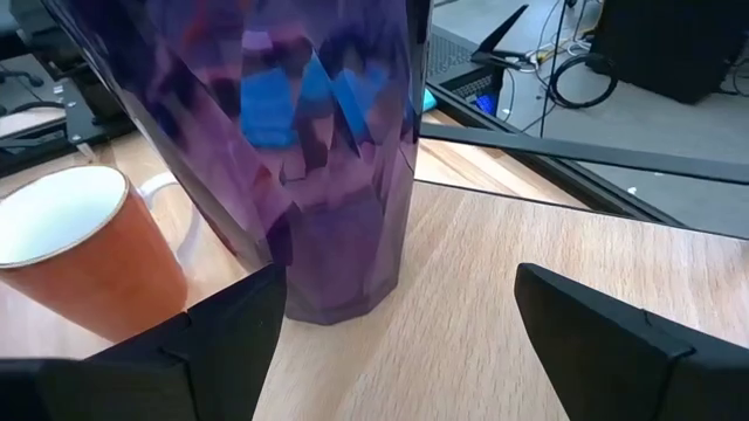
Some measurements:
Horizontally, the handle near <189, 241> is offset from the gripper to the left.
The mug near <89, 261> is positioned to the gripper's left.
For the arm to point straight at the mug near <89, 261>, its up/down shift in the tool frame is 0.054 m down.
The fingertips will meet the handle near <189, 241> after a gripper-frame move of 0.193 m to the left, 0.103 m down and 0.245 m forward.
